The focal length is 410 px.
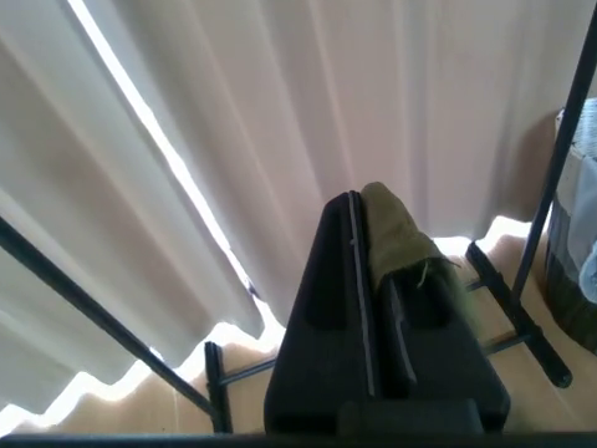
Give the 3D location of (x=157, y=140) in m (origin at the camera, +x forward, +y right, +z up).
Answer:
(0.600, -0.203, 0.122)

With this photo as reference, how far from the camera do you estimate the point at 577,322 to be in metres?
0.801

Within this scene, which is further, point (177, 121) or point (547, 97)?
point (547, 97)

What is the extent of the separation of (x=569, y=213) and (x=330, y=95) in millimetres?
455

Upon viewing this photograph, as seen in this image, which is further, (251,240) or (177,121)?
(251,240)

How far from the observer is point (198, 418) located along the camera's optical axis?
0.970m

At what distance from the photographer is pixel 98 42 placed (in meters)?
0.492

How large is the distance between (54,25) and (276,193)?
0.393 m

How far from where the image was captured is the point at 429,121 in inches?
28.56

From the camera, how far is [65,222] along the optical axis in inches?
26.36

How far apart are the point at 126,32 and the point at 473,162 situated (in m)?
0.671

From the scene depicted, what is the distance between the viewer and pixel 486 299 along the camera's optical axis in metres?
0.966

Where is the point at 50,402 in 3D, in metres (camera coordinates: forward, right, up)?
(1.051, -0.616, -0.446)

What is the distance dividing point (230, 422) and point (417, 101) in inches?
31.70

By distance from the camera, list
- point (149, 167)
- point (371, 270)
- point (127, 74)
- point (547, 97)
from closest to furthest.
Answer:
point (371, 270)
point (127, 74)
point (149, 167)
point (547, 97)

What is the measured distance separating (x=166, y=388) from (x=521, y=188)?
39.71 inches

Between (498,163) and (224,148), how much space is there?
58.5cm

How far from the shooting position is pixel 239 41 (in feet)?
1.742

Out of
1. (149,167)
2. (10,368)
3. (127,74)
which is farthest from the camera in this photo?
(10,368)

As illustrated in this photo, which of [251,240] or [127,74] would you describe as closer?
[127,74]

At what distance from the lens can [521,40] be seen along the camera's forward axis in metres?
0.650

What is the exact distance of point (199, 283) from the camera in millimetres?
891

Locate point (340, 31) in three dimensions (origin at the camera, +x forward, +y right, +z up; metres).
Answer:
(0.564, 0.059, 0.272)
